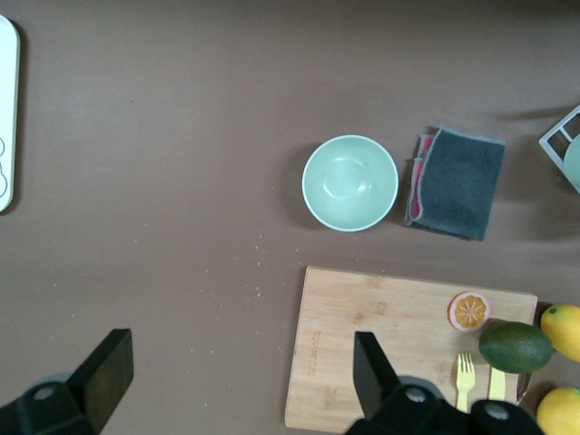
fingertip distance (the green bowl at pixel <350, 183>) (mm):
371
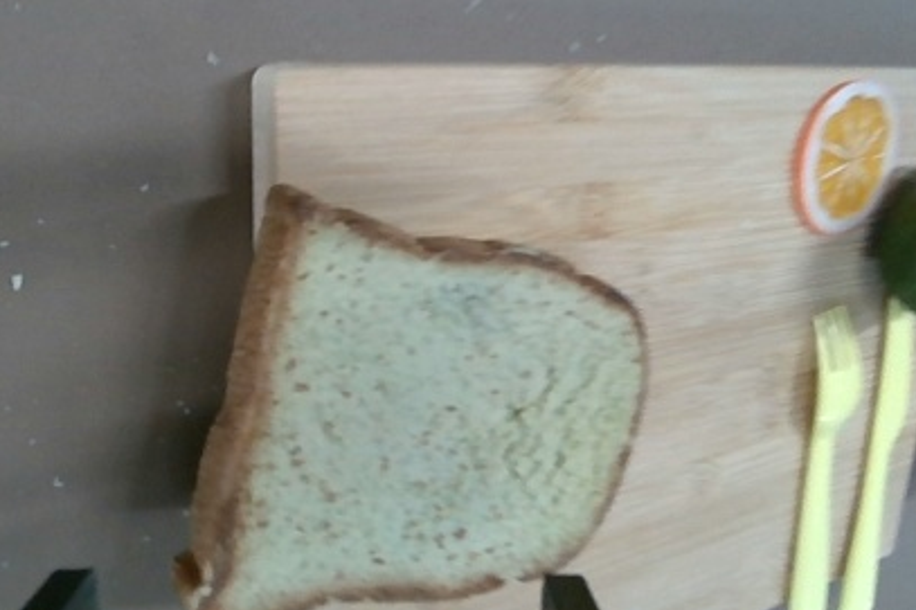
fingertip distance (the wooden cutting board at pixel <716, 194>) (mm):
210
